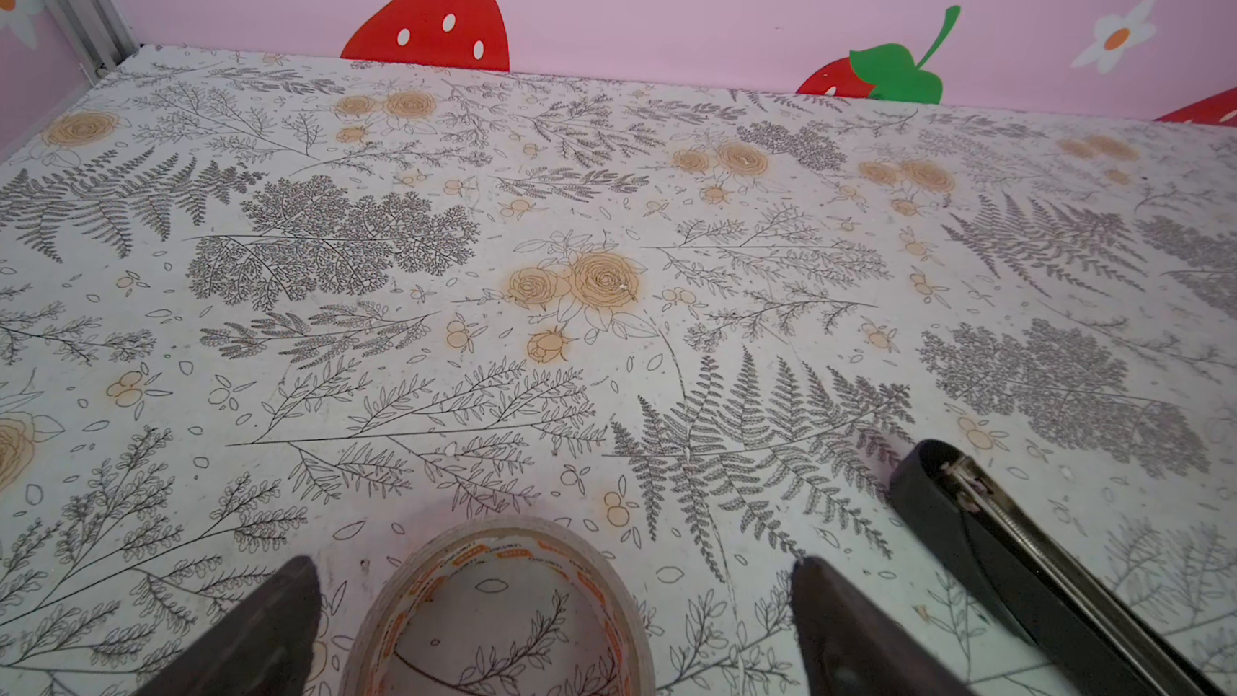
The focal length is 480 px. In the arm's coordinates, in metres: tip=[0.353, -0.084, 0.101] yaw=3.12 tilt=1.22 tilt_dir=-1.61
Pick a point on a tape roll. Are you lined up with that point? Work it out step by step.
Tape roll: at (519, 544)
Where the gripper would land if lowered straight down: (537, 672)
Gap right in the picture ~ -0.008 m
Gap up in the picture ~ 0.033 m
Picture right, in the arm's axes = (cos(yaw), sin(yaw)) = (cos(3.12), sin(3.12)) = (-1.000, 0.022)
Picture up, in the arm's axes = (-sin(yaw), cos(yaw)) = (-0.022, -1.000)
Move = gap right * picture right + gap up * picture up = -0.008 * (-1.000, 0.022) + 0.033 * (-0.022, -1.000) = (0.007, -0.033) m
Target = tip + move = (0.353, -0.084) + (0.007, -0.033) = (0.360, -0.117) m
Length of the move = sqrt(0.007**2 + (-0.033)**2) = 0.034 m
Lined up (within 0.02 m)? 0.034 >= 0.02, so no
